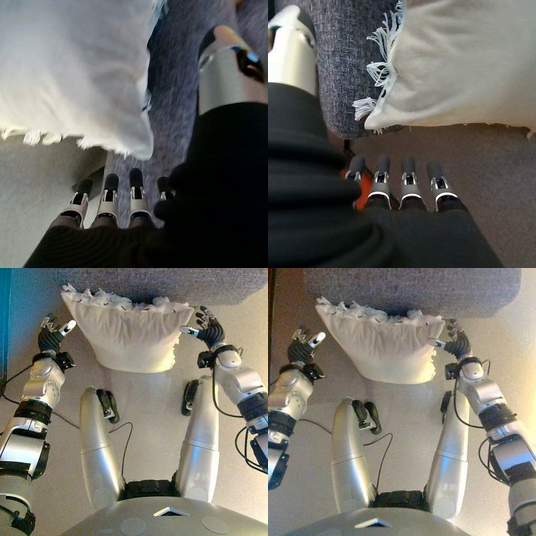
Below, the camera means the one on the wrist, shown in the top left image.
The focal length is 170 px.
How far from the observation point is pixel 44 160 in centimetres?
40.6

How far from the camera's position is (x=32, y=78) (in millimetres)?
153

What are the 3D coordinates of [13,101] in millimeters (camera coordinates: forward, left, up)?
(182, 133, 36)

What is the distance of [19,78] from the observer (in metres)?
0.160

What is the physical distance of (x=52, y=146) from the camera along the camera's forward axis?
1.349ft

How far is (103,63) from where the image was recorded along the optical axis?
13.7cm

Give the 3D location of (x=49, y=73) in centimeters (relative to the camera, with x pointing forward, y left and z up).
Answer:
(14.4, 7.3, 5.1)

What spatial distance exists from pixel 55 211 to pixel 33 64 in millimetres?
409

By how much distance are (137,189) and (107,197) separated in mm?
24

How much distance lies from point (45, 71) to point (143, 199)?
13.3 centimetres

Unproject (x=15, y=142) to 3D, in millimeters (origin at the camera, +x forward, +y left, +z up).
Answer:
(357, 256, -19)

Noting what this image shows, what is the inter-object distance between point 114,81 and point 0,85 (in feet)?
0.426

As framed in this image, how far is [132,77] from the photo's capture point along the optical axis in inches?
6.00

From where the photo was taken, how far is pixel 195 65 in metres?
0.219

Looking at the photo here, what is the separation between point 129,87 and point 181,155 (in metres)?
0.099

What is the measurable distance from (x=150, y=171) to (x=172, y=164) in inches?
1.21

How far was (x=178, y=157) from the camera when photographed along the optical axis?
198 millimetres

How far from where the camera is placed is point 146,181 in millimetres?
215
